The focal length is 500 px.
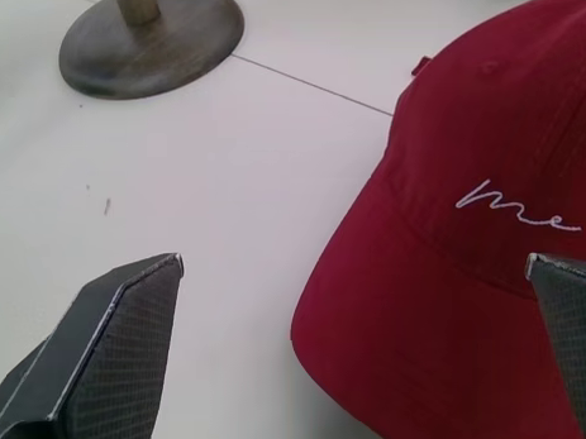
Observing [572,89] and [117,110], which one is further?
[117,110]

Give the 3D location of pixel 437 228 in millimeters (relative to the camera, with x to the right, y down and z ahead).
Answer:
(48, 3, 167)

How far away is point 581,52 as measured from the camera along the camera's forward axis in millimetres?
146

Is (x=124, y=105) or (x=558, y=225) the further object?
(x=124, y=105)

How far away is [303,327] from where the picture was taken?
19.9 cm

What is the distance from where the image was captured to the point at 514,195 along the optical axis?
0.147 metres

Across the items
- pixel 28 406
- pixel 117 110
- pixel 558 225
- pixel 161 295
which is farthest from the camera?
pixel 117 110

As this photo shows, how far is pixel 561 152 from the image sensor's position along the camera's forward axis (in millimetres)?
142

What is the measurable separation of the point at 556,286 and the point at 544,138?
6.4 centimetres

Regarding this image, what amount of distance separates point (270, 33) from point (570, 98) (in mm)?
294

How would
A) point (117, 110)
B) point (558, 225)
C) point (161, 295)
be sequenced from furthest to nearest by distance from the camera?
point (117, 110) > point (558, 225) > point (161, 295)

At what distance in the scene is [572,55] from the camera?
147 mm

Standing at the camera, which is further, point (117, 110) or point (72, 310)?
point (117, 110)

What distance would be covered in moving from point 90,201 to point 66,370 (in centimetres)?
25.9

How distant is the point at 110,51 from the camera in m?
0.381

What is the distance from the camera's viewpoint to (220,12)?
0.409 metres

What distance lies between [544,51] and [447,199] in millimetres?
52

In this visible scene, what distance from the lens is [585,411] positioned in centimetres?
8.3

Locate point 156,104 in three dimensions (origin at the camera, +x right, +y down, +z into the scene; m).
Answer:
(-0.097, -0.082, 0.356)

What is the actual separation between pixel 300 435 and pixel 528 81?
0.151 meters

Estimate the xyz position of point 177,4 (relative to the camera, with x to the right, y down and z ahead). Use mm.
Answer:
(-94, -176, 411)

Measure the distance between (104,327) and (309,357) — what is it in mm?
128

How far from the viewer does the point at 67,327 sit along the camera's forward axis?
7.0cm
